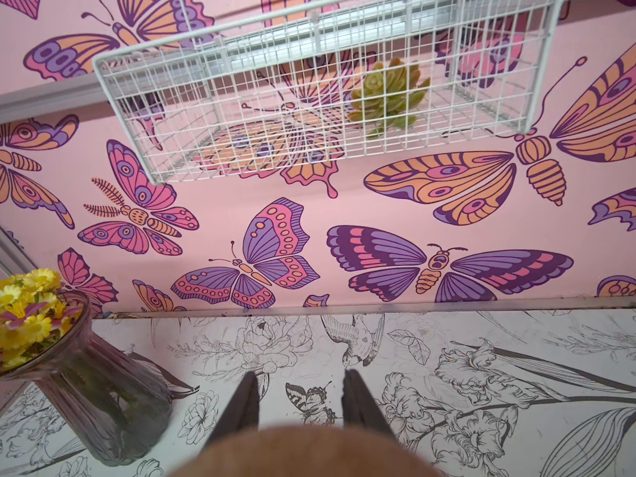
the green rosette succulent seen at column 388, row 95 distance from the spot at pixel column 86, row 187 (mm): 491
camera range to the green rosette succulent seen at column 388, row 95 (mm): 185
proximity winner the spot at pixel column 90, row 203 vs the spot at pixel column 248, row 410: spot at pixel column 248, row 410
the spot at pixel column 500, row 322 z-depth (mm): 443
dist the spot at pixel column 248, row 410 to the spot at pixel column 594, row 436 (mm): 439
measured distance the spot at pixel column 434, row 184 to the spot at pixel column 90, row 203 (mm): 556
